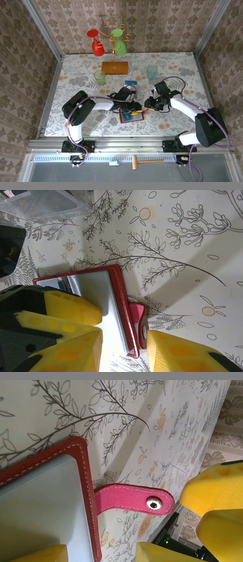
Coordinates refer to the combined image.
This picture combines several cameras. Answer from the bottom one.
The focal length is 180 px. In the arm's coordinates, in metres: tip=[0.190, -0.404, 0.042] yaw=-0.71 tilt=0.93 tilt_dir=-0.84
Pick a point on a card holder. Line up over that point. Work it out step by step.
Card holder: pixel (18, 508)
Going straight down, the gripper lands at: (78, 537)
Error right in the picture ≈ -0.026 m
Error up in the picture ≈ 0.036 m
Picture right, in the arm's axes = (cos(yaw), sin(yaw)) = (cos(-0.71), sin(-0.71)) = (0.758, -0.652)
Picture up, in the arm's axes = (-sin(yaw), cos(yaw)) = (0.652, 0.758)
Move = error right * picture right + error up * picture up = -0.026 * (0.758, -0.652) + 0.036 * (0.652, 0.758) = (0.004, 0.044) m
New position = tip + move = (0.190, -0.404) + (0.004, 0.044) = (0.194, -0.360) m
Length of the move = sqrt(0.004^2 + 0.044^2) = 0.044 m
Already lined up (within 0.02 m)? 0.044 >= 0.02, so no
